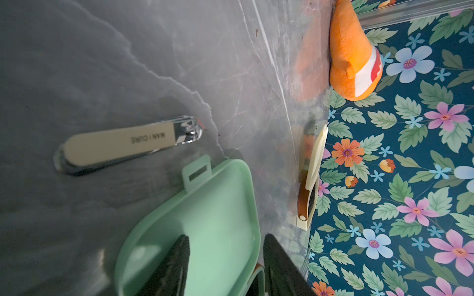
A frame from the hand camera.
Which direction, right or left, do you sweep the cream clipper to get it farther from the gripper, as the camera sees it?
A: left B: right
A
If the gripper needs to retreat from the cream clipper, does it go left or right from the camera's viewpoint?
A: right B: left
A
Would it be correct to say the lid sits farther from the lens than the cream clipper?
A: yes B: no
A
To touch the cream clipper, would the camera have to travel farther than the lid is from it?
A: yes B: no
B
